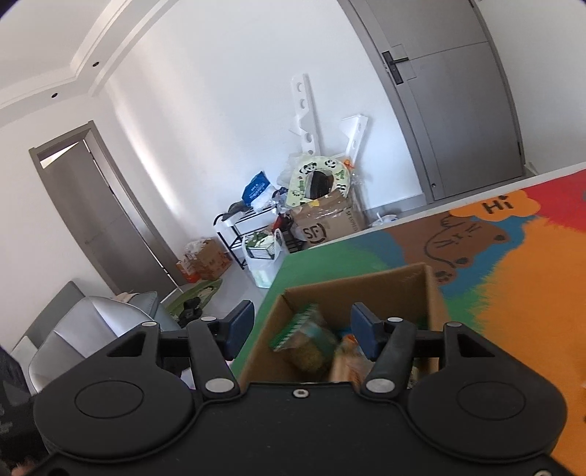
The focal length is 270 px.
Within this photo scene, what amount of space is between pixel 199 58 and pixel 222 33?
26.0 centimetres

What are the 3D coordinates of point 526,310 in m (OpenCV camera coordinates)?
(0.243, 0.074, 0.214)

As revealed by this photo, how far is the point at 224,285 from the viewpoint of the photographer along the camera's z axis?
227.1cm

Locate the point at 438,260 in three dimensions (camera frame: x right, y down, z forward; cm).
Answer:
(19.5, 2.7, 35.5)

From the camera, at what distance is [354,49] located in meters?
1.373

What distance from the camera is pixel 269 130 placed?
1.810 m

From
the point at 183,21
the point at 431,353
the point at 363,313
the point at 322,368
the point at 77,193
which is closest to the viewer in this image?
the point at 431,353

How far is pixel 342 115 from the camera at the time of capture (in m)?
1.638

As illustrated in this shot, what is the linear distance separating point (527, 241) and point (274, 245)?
61.85 inches

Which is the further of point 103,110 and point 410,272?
point 103,110

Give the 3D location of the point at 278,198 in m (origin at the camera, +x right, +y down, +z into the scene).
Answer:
(-0.145, -0.281, 1.778)

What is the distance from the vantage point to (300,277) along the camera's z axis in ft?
1.619

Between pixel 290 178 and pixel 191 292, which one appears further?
pixel 191 292

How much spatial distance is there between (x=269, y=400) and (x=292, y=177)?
5.269 ft

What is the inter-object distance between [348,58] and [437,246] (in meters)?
1.554

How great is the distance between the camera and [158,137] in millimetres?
2034

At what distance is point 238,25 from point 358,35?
811 millimetres

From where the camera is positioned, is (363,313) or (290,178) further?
(290,178)

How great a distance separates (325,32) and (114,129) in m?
2.113

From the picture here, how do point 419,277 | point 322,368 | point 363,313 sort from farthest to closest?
point 322,368
point 419,277
point 363,313

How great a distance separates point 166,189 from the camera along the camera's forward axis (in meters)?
2.323

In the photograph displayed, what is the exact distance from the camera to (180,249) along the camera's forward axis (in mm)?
2604

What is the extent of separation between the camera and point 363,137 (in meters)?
1.687
